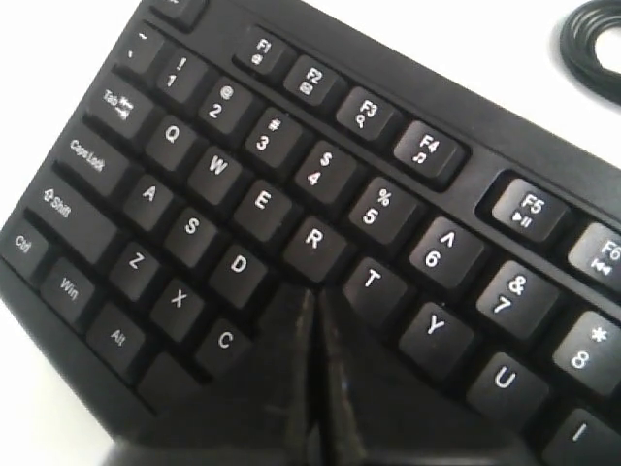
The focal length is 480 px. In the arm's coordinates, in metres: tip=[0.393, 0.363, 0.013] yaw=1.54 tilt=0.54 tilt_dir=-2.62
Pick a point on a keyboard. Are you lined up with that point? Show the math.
Keyboard: pixel (238, 155)
Where the gripper would land: (322, 343)
Offset right in the picture ~ -0.029 m
Offset up in the picture ~ 0.052 m
Picture right, in the arm's axes = (cos(yaw), sin(yaw)) = (cos(1.54), sin(1.54)) = (0.031, 1.000)
Picture up, in the arm's axes = (-sin(yaw), cos(yaw)) = (-1.000, 0.031)
Move = offset right * picture right + offset up * picture up = -0.029 * (0.031, 1.000) + 0.052 * (-1.000, 0.031) = (-0.053, -0.027) m
Target = tip + move = (0.393, 0.363) + (-0.053, -0.027) = (0.340, 0.336) m
Distance to move = sqrt((-0.053)**2 + (-0.027)**2) = 0.059 m
Lined up (within 0.02 m)? 0.059 >= 0.02, so no
